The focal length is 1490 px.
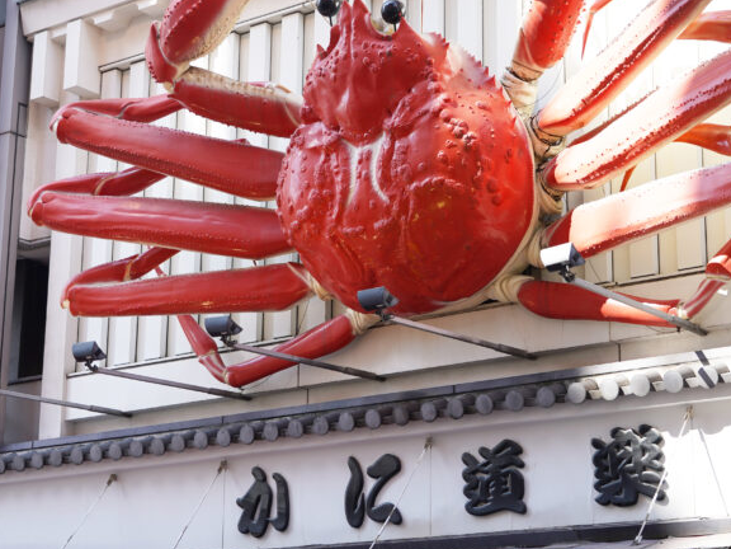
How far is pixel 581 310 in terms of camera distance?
9.56 meters

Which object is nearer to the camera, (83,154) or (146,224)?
(146,224)

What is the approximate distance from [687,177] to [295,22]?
14.6ft

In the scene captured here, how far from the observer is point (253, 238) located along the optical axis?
35.3 feet

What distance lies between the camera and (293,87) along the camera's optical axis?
11902mm

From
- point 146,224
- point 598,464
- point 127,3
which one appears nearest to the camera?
point 598,464

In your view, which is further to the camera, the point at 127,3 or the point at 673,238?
the point at 127,3

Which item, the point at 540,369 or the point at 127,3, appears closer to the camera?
the point at 540,369

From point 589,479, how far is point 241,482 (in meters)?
2.92

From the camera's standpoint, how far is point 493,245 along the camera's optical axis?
959cm

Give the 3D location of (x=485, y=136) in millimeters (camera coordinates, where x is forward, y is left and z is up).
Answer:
(9405, -756, 869)

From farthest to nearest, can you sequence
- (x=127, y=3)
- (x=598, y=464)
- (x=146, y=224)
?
(x=127, y=3) → (x=146, y=224) → (x=598, y=464)

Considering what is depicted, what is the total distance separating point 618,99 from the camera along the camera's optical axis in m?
10.2

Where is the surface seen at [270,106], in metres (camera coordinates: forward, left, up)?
(10.74, 0.68, 1.21)

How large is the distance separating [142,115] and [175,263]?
57.6 inches

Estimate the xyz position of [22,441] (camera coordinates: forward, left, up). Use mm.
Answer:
(12955, 2970, -1443)

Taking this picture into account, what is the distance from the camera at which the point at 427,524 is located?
32.4 feet

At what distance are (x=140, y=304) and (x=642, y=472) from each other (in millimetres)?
4089

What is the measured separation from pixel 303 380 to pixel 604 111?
3.03 meters

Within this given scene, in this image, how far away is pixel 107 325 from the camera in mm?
12736

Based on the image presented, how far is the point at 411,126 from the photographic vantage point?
31.1ft

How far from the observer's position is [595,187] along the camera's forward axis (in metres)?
9.98

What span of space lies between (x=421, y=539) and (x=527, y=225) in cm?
217
